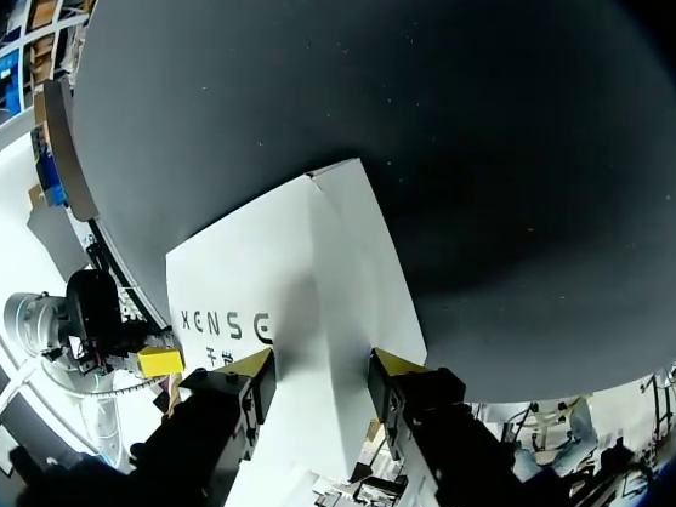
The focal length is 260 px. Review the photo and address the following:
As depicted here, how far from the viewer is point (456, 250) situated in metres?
0.120

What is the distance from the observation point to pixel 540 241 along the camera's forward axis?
0.310 feet

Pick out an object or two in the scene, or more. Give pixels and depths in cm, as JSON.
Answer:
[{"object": "box", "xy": [285, 274], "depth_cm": 9.9}]

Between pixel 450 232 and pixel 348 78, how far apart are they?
0.088 metres

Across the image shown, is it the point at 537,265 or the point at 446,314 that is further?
the point at 446,314

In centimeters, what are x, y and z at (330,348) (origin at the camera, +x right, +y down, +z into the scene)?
(-0.3, 3.6, 9.3)

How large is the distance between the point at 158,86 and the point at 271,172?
0.504ft

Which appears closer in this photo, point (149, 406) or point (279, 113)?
point (279, 113)

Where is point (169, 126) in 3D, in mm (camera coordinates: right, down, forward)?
(-145, -113, 168)

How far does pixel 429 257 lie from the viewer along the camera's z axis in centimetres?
13.0

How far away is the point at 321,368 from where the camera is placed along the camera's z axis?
3.68 inches

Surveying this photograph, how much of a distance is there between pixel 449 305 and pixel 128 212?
1.526 ft

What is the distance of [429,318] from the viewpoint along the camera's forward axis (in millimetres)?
151

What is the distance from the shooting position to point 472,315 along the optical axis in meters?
0.134

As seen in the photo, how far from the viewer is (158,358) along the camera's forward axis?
16.4cm

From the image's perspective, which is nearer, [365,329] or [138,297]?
[365,329]

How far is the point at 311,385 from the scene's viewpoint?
96 millimetres

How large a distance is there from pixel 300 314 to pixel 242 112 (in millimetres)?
125
